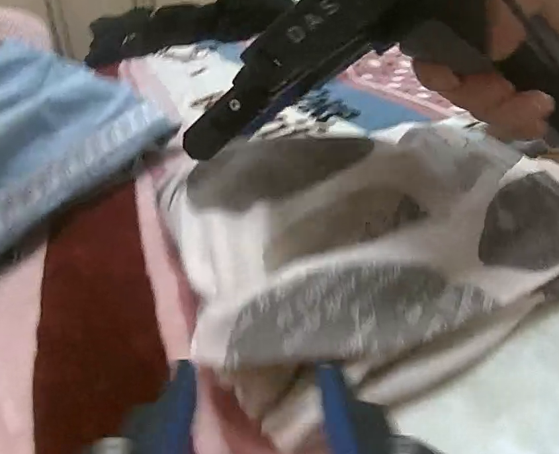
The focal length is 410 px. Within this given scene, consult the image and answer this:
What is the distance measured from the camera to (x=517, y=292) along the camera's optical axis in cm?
17.1

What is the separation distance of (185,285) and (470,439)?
0.540 ft

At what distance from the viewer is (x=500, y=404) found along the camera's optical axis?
146mm

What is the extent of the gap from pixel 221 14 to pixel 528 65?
3.453ft

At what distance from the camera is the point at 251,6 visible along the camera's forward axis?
3.253 feet

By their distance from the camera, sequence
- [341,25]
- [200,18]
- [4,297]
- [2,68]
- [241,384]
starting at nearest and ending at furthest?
[341,25] → [241,384] → [4,297] → [2,68] → [200,18]

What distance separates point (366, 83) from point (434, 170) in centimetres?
35.4

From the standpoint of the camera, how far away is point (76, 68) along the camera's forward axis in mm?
372

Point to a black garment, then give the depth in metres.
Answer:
(196, 19), 1.047 metres

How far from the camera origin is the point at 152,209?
0.960 ft

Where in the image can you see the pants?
(362, 244)

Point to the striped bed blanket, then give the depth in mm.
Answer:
(90,323), 201 mm

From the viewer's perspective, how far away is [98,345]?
0.620 feet

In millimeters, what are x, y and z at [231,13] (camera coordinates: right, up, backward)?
(-126, 595, -1008)

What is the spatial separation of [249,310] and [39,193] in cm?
21.1

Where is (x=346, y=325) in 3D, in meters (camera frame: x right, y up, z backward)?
(0.026, -0.038, -0.152)

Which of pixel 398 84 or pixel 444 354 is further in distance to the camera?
pixel 398 84

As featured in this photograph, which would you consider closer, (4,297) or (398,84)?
(4,297)

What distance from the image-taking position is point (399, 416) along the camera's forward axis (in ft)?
0.49

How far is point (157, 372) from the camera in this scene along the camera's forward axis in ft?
0.57
